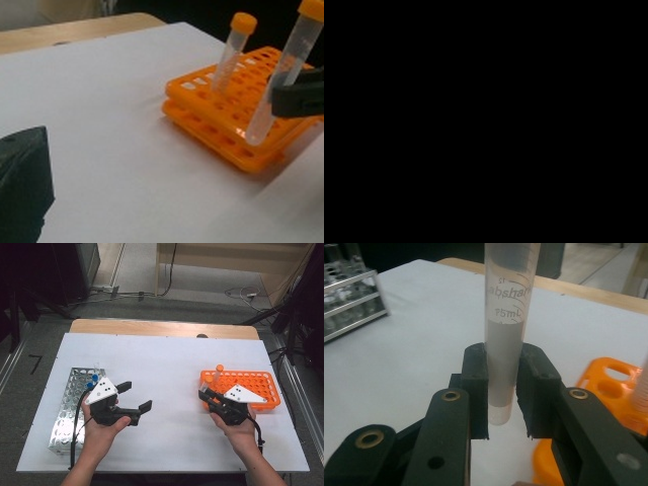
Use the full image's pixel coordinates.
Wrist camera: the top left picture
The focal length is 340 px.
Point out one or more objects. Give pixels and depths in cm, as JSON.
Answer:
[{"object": "tube", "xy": [288, 65], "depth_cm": 23.8}]

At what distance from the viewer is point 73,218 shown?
25.3cm

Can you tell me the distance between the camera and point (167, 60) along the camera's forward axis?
1.663 feet

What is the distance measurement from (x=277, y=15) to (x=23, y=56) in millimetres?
946

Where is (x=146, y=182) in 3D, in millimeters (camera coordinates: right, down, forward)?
(-13, 53, 300)

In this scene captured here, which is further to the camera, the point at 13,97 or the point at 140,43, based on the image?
the point at 140,43

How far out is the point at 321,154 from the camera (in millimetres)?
396

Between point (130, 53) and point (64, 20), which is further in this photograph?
point (64, 20)

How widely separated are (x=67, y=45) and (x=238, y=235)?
0.342m

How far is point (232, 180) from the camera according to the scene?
327mm

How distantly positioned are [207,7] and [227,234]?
48.02 inches

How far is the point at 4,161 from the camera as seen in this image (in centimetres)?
7.6

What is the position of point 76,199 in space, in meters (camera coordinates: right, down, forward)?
(-0.067, 0.061, 0.267)

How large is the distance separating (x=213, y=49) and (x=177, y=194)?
34.4 centimetres

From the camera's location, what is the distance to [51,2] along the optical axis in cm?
206.7

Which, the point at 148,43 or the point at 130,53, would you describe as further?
the point at 148,43

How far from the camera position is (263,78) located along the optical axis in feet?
1.366

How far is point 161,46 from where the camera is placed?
54.5 cm
